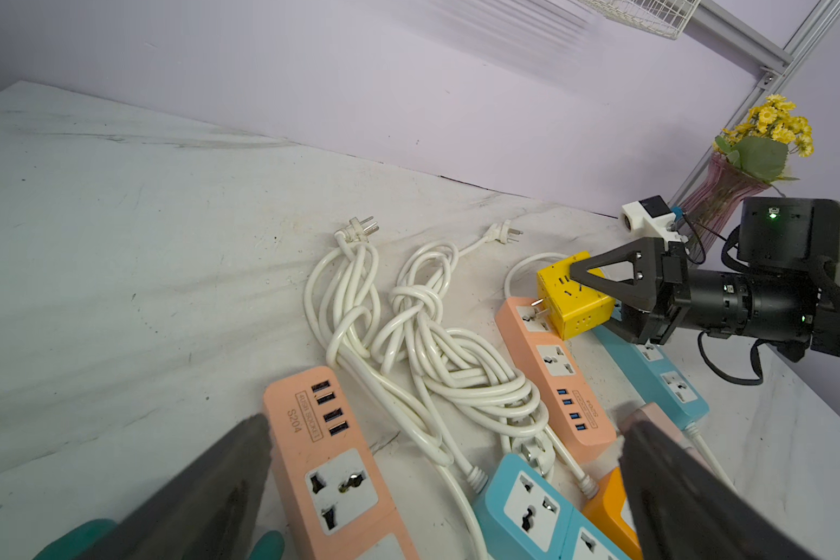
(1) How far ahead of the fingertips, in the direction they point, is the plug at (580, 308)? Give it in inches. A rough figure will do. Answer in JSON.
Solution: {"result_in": 10}
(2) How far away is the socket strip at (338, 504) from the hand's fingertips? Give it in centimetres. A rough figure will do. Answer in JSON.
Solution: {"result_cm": 16}
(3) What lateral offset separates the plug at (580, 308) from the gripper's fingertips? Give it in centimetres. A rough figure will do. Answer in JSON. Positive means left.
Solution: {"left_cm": -14}
